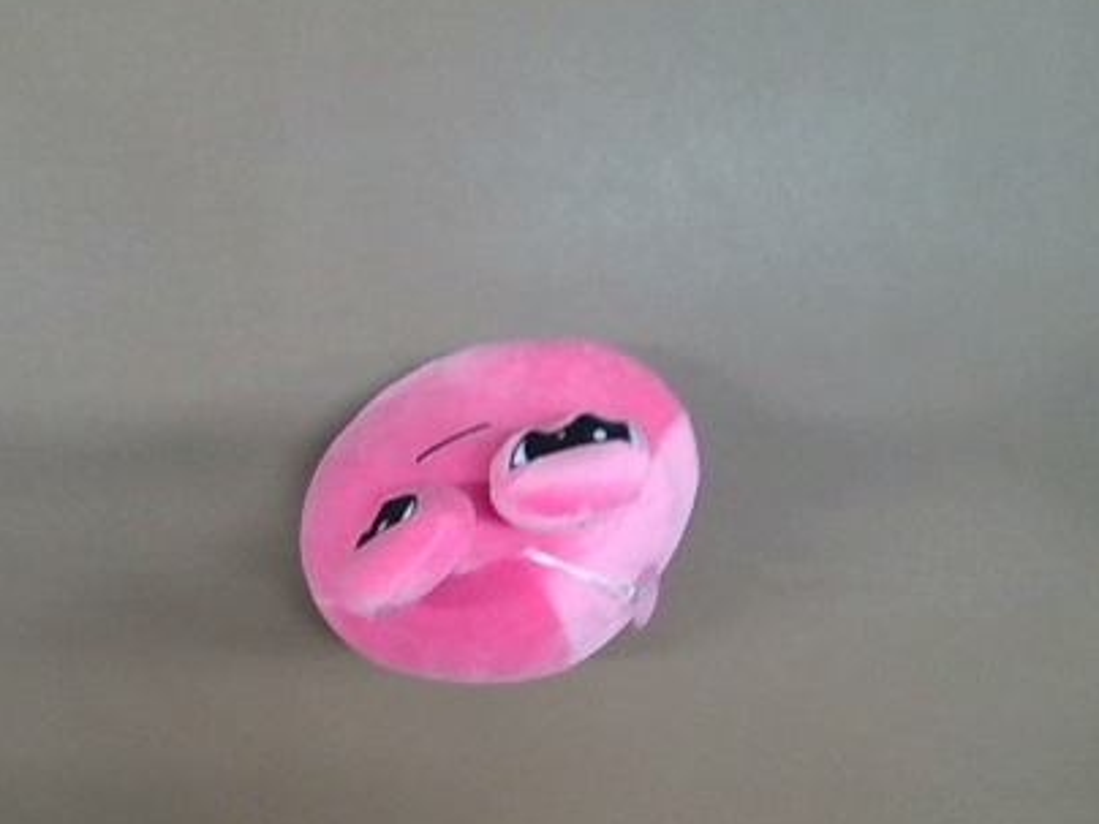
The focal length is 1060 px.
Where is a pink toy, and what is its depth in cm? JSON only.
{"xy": [501, 507], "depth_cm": 38.6}
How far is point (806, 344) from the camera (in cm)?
52.9
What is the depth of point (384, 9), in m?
0.524
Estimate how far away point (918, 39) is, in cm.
49.7
